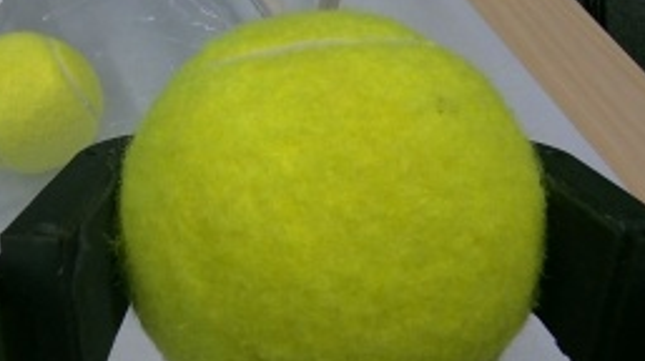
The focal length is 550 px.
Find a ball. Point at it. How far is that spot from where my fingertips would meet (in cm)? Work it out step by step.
Where the fingertips would meet: at (315, 171), depth ≈ 11.2 cm
Ball: at (332, 221), depth ≈ 6.5 cm
Forward = object depth − fingertip depth = 6.5 − 11.2 = -4.7 cm
Right of the fingertips ≈ -0.2 cm
Down from the fingertips ≈ 0.3 cm
Total distance = √(forward² + right² + down²) = √((-4.7)² + (-0.2)² + 0.3²) = 4.7 cm
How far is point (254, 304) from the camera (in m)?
0.07
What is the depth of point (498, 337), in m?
0.07
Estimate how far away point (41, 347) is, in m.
0.07
